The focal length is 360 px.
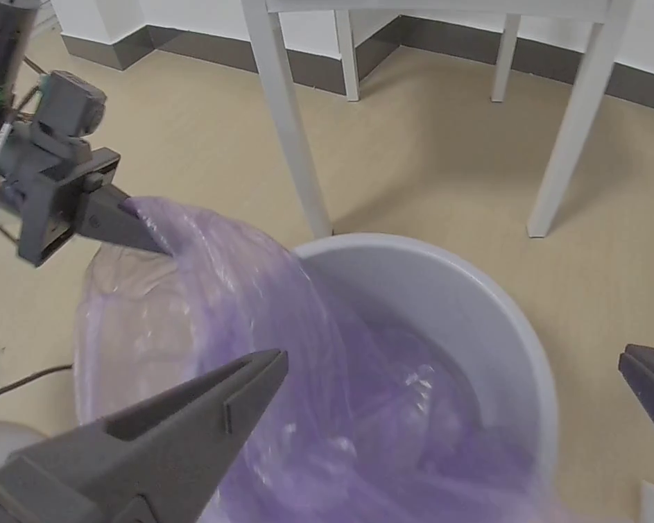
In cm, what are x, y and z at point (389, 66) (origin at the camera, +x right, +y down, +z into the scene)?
(13.5, -48.3, 80.6)

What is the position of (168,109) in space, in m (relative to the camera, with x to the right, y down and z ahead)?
(-0.424, -0.360, 0.878)

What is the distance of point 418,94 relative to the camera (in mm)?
724

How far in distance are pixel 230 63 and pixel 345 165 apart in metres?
0.543

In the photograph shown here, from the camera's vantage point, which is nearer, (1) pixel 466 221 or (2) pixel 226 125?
(1) pixel 466 221

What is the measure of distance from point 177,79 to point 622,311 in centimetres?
117.2

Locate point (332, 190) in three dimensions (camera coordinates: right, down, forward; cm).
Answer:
(0.7, -12.1, 62.3)

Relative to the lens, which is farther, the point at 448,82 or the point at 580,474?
the point at 448,82

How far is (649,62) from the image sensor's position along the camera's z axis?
1.618 ft

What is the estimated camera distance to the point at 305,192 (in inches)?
18.90

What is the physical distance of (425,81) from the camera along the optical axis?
74.7cm

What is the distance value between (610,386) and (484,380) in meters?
0.236

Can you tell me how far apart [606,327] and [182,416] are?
1.671 ft

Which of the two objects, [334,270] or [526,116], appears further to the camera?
[526,116]

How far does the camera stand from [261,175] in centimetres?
67.6

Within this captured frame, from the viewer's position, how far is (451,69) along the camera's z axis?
758mm

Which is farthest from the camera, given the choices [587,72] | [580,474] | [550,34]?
[550,34]

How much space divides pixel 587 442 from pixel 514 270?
0.250 meters

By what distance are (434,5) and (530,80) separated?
634 millimetres

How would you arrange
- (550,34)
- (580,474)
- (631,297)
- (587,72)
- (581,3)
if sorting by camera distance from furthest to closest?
(550,34) > (631,297) > (580,474) > (587,72) > (581,3)

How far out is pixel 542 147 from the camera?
573mm

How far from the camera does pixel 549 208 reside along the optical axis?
1.399 feet

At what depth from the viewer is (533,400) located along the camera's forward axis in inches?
7.46
